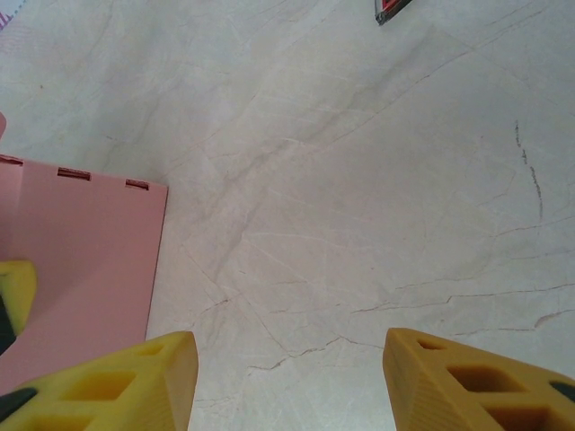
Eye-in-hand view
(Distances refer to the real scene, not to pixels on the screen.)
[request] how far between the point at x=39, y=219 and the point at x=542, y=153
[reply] 0.256 m
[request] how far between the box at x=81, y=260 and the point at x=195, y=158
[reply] 0.104 m
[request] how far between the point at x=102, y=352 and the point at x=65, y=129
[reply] 0.251 m
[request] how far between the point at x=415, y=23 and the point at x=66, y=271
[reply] 0.247 m
